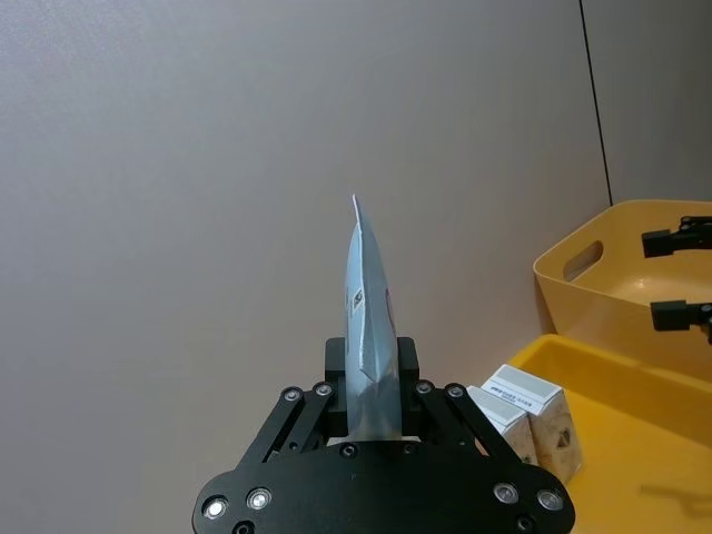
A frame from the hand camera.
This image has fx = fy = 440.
Input: what is distance of point (641, 174) to the camera
Output: 23.9 inches
Input: What is the distance between the camera and point (215, 231)?
Output: 13.4 inches
Input: Which of these two is further from the camera: point (698, 159), point (92, 175)?
Output: Point (698, 159)
Input: Would point (682, 461) be more than 30 inches from the camera in this shot? True or false?
Output: False
Input: distance camera point (638, 132)
Output: 23.1 inches
Input: In this picture, how far from the camera is point (688, 224)?
Output: 12.3 inches
Input: So how far is point (641, 174) from point (215, 231)?
Output: 23.0 inches
